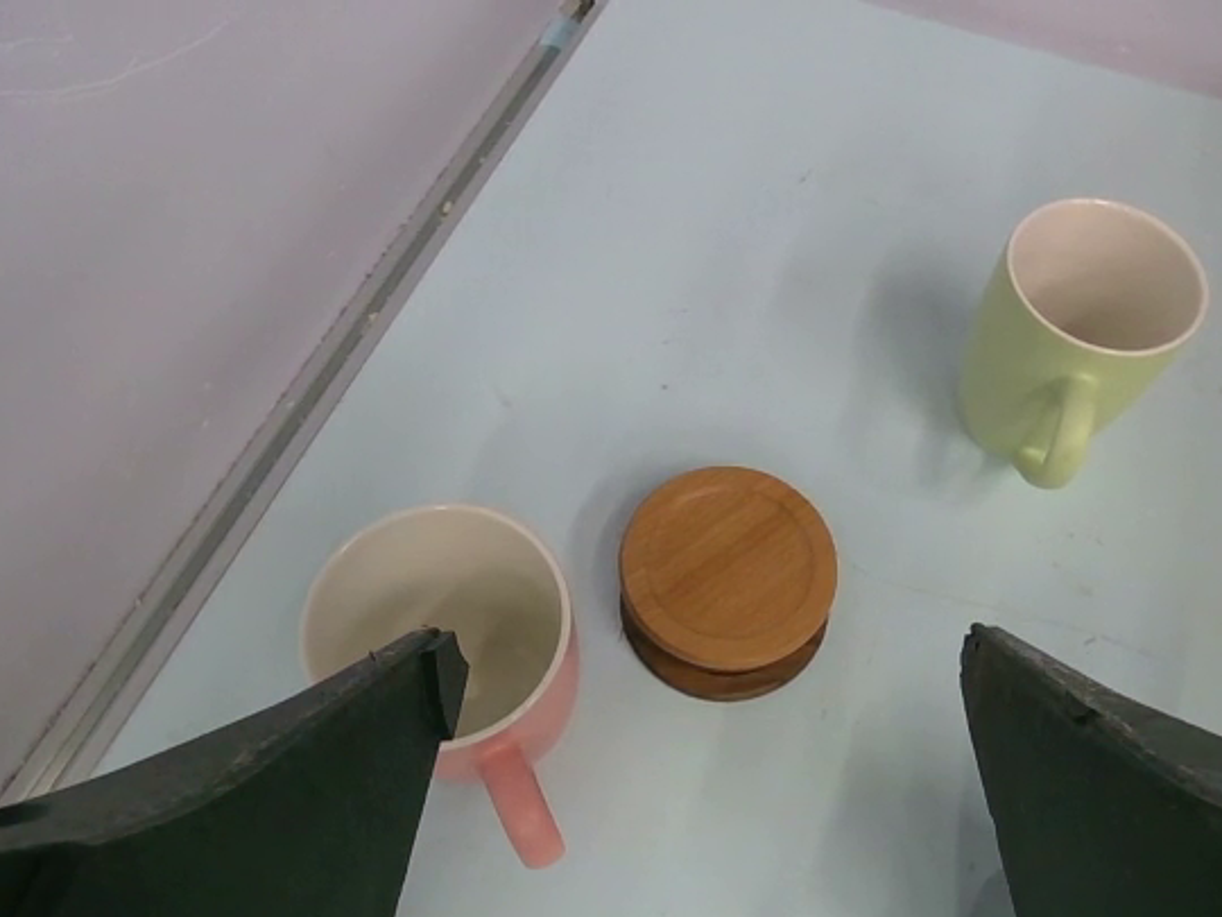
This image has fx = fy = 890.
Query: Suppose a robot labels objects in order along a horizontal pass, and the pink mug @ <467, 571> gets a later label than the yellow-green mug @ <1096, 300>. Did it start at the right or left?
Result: right
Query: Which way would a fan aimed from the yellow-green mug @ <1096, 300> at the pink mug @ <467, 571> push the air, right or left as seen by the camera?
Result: left
